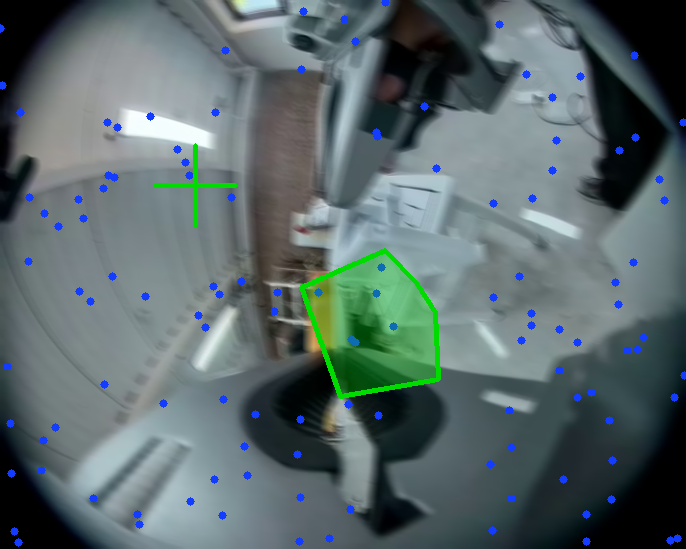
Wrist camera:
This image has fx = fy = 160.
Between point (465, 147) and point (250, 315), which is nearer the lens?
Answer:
It's point (465, 147).
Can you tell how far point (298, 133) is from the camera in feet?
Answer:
Estimated at 7.4 feet.
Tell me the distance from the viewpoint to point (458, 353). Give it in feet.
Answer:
Roughly 3.3 feet from the viewpoint.
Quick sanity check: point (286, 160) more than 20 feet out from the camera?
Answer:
nope
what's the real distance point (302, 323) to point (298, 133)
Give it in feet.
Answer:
About 12.2 feet apart.
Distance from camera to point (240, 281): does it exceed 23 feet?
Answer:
nope
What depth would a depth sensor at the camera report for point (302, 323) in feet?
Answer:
It's about 11.3 feet away.
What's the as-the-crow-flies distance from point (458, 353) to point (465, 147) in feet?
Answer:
Looks like 5.5 feet.
